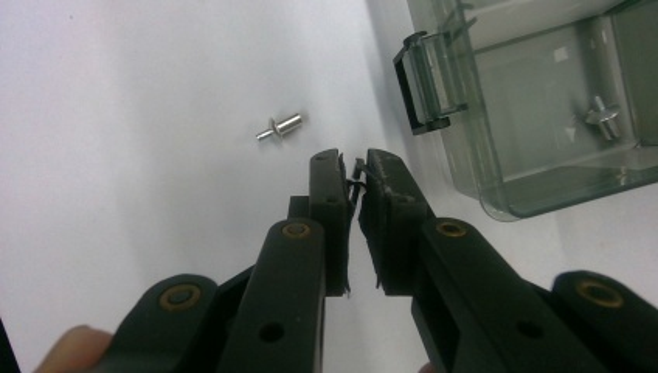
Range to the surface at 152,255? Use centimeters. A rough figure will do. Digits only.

13

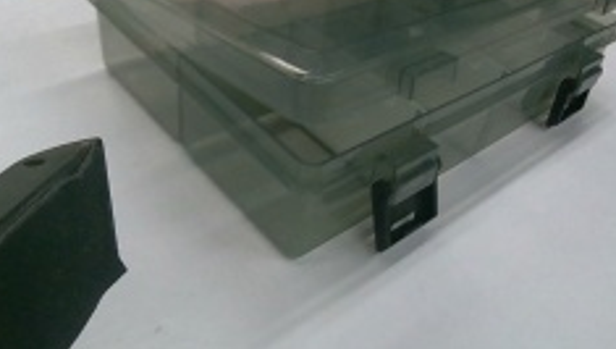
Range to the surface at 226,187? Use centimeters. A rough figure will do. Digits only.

19

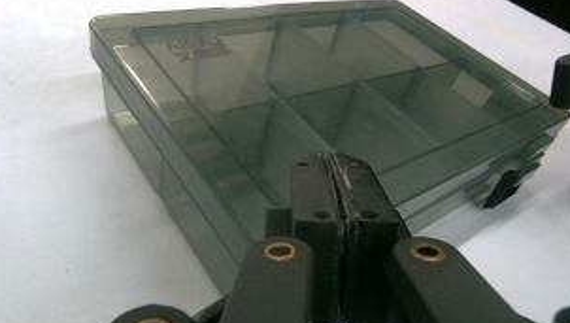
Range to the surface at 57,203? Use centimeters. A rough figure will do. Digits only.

16

